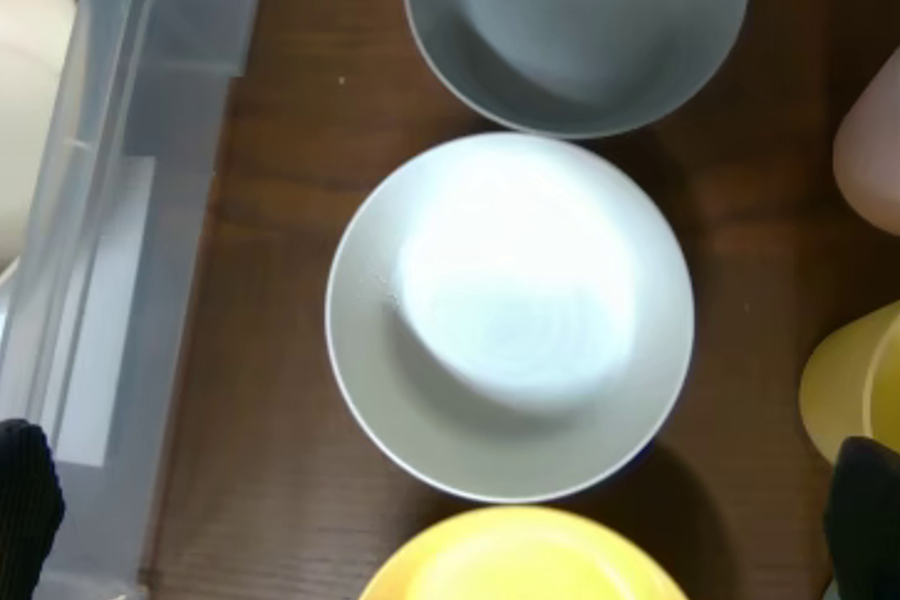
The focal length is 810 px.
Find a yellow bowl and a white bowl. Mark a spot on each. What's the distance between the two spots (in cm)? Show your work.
Yellow bowl: pixel (516, 578), depth ≈ 28.7 cm
White bowl: pixel (511, 303), depth ≈ 30.4 cm
Gap across the image ≈ 9.6 cm
Depth gap = 30.4 - 28.7 = 1.7 cm
Distance = √(gap across the image² + depth gap²) = √(9.6² + 1.7²) = 9.7 cm
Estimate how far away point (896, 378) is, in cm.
28.4
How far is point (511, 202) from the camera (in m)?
0.293
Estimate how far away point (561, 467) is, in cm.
26.0
